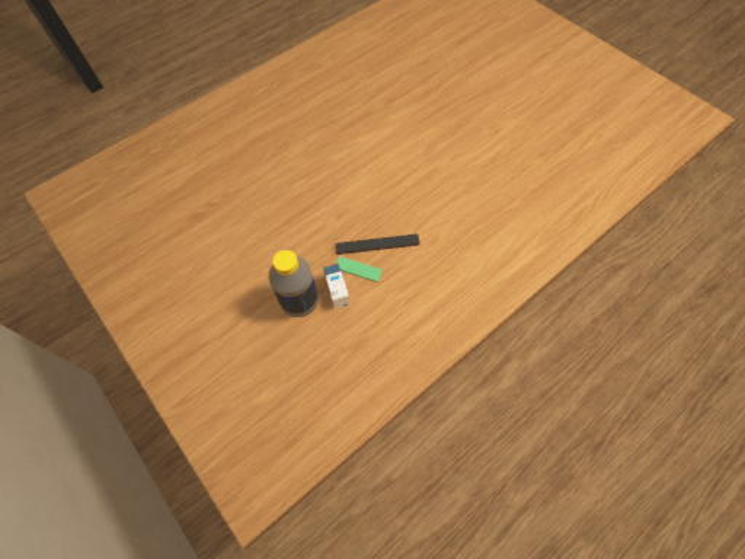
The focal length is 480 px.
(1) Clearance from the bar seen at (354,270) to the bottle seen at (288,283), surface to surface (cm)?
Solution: 4
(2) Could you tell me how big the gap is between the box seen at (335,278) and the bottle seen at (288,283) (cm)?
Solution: 2
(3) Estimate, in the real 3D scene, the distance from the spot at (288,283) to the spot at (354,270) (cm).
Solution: 14
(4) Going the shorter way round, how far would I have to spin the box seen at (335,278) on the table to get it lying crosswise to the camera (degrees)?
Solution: 73
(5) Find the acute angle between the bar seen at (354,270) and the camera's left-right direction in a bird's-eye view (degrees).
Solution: 20
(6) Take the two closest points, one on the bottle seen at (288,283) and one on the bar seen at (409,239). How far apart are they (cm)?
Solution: 6
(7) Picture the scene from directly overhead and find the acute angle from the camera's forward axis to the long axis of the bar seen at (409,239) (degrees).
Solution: 86
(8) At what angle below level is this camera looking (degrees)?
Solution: 62
